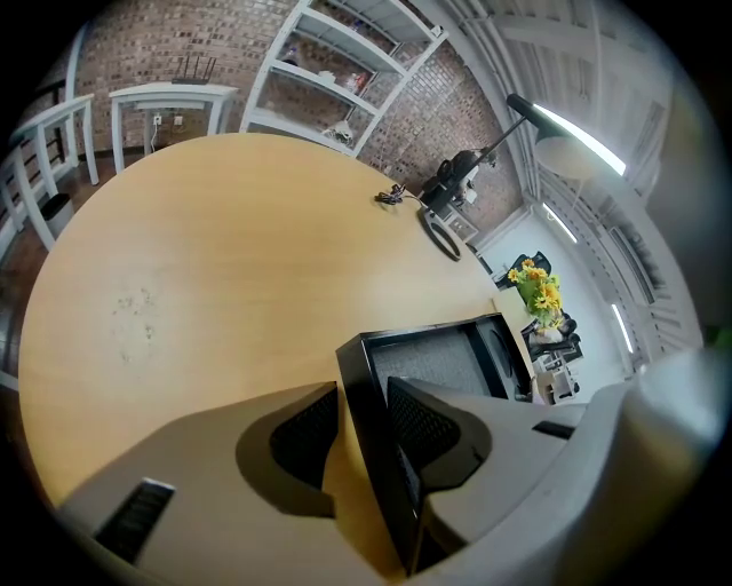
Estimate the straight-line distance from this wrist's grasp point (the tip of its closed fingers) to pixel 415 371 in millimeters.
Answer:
50

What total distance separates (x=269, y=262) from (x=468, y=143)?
3.391m

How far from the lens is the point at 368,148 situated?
69.87 inches

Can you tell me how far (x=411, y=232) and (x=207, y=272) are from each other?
0.351 metres

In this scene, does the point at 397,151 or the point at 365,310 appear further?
the point at 397,151

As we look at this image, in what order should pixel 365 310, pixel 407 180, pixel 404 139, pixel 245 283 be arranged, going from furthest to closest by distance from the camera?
1. pixel 407 180
2. pixel 404 139
3. pixel 365 310
4. pixel 245 283

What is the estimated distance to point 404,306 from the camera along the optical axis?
7.97 inches

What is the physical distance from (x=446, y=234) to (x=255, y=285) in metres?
0.527

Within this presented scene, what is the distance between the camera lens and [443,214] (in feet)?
7.944

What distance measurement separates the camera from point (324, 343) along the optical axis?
12.3 centimetres

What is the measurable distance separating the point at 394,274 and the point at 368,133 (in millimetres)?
1660

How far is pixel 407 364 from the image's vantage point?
140mm

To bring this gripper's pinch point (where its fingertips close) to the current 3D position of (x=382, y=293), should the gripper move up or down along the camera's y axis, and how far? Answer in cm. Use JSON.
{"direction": "up", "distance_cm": 5.0}

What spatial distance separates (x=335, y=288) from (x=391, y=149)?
252.7cm

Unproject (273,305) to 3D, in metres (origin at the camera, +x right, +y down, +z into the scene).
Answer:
(-0.068, 0.011, 0.119)

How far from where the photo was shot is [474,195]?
228.9cm

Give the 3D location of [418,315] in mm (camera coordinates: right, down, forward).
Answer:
(63, 30, 207)

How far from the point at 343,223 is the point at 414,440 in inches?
9.48

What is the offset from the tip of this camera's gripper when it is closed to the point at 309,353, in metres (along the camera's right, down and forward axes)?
(-0.048, -0.010, 0.004)

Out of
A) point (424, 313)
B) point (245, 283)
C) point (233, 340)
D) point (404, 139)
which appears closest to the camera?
point (233, 340)

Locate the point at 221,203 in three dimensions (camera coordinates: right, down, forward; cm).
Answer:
(-15.5, -9.3, 14.1)

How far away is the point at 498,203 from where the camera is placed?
3.428m

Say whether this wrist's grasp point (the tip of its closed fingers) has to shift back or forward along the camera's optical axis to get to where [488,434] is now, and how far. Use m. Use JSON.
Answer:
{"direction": "back", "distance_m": 0.070}

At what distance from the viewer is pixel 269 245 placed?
5.72 inches

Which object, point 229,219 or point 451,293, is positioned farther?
point 451,293

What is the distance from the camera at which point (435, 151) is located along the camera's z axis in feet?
6.648

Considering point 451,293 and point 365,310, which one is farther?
point 451,293
